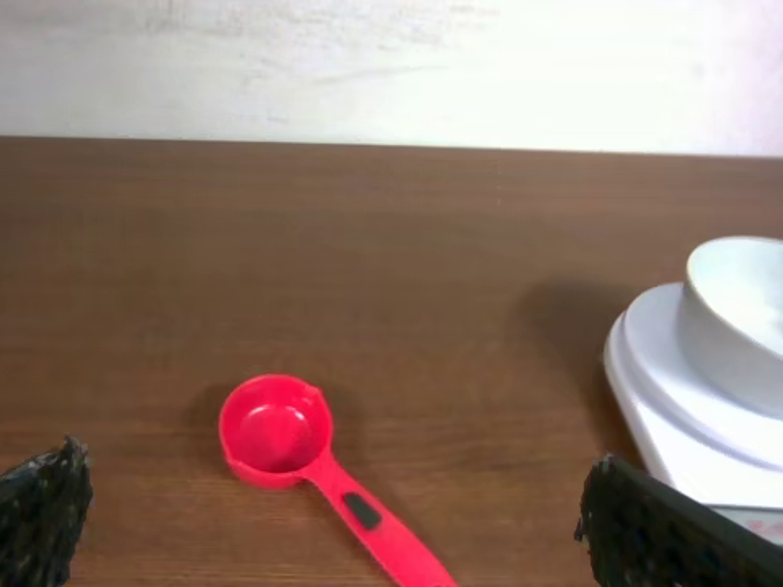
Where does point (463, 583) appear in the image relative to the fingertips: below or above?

Below.

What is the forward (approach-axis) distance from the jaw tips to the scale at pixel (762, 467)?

Approximately 13.5 centimeters.

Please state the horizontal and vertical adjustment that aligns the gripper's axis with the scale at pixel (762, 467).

21.8 centimeters right, then 12.8 centimeters down.

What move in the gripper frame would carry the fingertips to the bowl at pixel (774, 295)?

27.3 centimeters right, then 7.5 centimeters down, then 22.9 centimeters forward.

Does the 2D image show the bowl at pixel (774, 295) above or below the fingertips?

Above.

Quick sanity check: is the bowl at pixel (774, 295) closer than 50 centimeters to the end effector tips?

Yep.

